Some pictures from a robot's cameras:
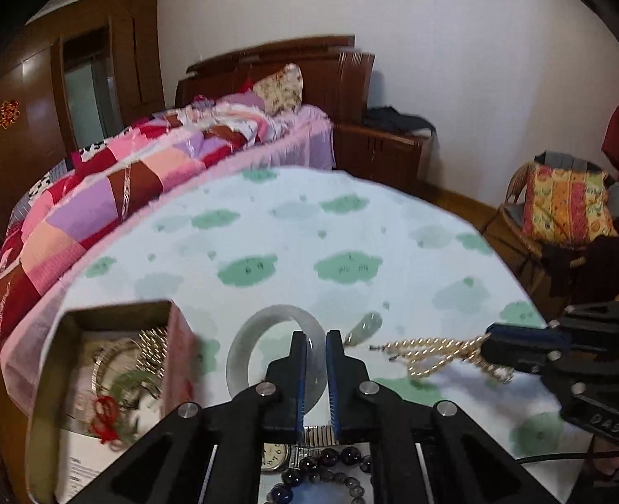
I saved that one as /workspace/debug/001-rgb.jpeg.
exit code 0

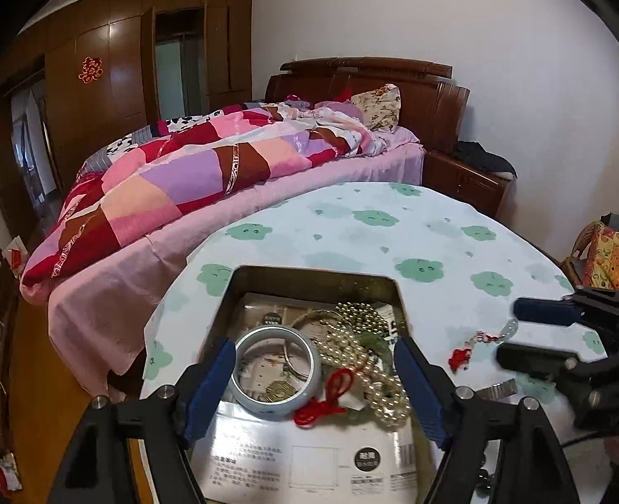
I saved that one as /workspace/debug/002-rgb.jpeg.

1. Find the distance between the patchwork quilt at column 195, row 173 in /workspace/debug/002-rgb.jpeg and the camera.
~718 mm
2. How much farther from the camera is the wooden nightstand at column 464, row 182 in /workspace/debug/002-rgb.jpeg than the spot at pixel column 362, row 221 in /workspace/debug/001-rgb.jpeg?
914 mm
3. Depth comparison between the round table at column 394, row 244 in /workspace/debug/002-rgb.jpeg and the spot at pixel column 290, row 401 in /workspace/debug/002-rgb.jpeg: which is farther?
the round table at column 394, row 244 in /workspace/debug/002-rgb.jpeg
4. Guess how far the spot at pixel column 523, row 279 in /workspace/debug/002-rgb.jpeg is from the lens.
~275 mm
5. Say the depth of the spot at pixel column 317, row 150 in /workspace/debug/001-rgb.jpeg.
~1337 mm
